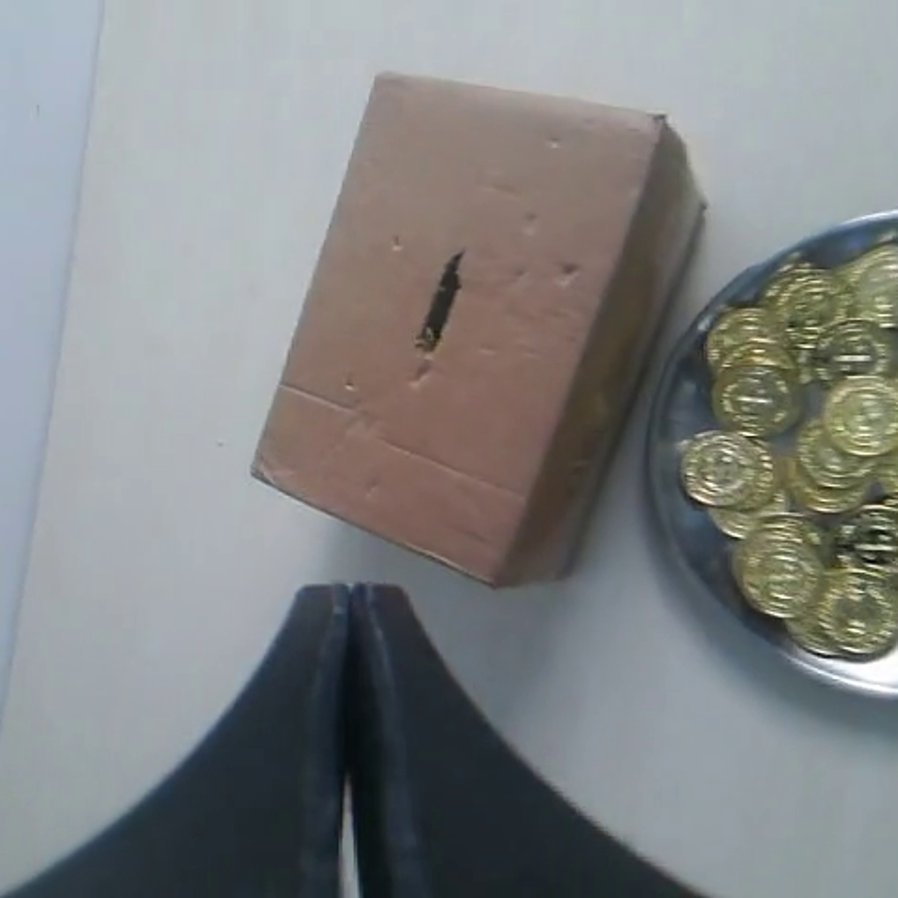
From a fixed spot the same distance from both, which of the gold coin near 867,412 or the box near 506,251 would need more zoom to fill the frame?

the gold coin

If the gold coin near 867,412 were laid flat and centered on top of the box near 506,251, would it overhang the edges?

no

